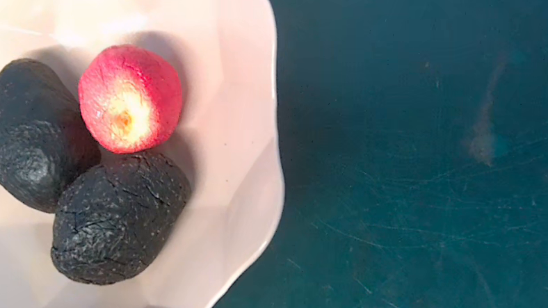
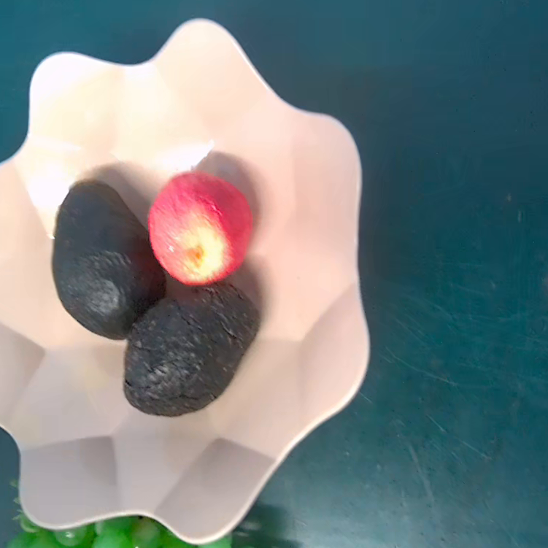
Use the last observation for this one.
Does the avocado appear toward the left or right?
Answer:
left
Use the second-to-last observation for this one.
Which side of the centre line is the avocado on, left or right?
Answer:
left
